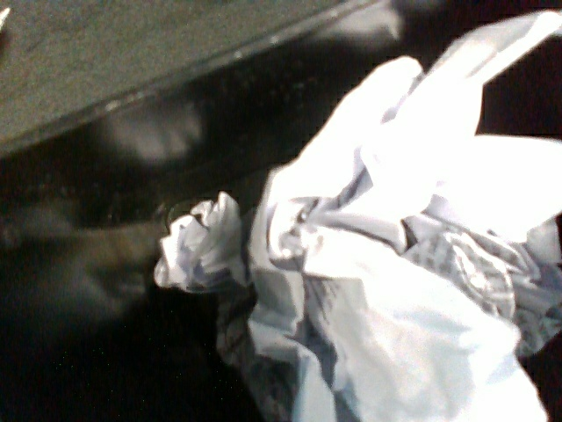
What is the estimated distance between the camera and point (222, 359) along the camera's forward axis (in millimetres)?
190

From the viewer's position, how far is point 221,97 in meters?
0.087

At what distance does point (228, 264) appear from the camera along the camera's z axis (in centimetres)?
13.4

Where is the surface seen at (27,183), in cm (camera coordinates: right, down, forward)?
(-4.1, -0.5, 8.8)

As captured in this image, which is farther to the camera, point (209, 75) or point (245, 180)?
point (245, 180)

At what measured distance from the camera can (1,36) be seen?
0.200 meters

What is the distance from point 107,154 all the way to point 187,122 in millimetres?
15

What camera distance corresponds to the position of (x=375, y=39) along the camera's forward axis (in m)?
0.089

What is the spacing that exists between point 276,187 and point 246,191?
10.1 cm

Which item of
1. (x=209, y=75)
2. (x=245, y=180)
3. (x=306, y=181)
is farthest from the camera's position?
(x=245, y=180)

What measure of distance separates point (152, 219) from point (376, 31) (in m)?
0.118

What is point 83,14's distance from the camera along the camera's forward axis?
0.199 metres

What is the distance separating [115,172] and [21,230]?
2.2 cm

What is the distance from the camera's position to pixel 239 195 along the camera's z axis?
19.8cm

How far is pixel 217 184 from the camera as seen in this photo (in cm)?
19.8

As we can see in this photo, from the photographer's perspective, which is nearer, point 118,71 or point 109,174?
point 109,174

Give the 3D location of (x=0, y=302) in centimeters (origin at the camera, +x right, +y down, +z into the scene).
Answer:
(-4.4, 1.4, 8.4)

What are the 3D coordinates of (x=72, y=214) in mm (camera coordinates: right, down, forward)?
(-45, 0, 116)

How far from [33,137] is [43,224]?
3.7cm

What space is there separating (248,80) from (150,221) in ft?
0.351

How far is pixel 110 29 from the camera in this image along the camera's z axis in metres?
0.199

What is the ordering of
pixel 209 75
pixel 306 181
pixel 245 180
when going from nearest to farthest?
pixel 209 75 < pixel 306 181 < pixel 245 180
